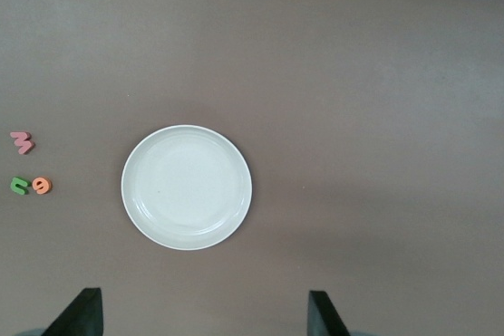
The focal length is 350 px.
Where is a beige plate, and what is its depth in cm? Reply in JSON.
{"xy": [186, 186], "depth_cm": 55.5}
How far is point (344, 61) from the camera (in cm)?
52.2
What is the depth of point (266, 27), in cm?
51.1
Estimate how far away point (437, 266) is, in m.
0.59
